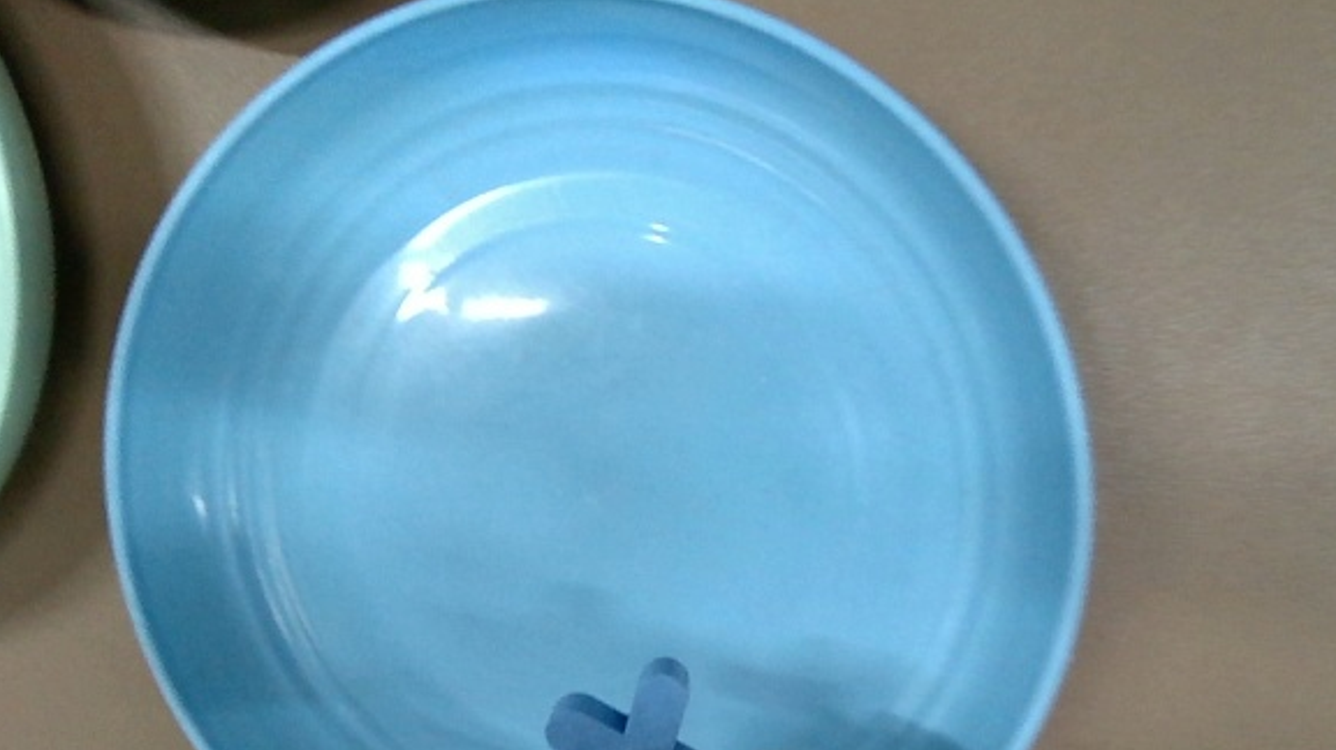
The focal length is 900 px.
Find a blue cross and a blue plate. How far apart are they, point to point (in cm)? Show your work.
Blue cross: at (637, 748), depth ≈ 14.1 cm
Blue plate: at (580, 339), depth ≈ 19.2 cm
Gap in the image plane ≈ 7.4 cm
Depth gap = 19.2 - 14.1 = 5.1 cm
Distance = √(gap in the image plane² + depth gap²) = √(7.4² + 5.1²) = 9.0 cm
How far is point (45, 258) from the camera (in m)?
0.20
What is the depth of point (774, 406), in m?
0.19
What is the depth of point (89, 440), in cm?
21.7
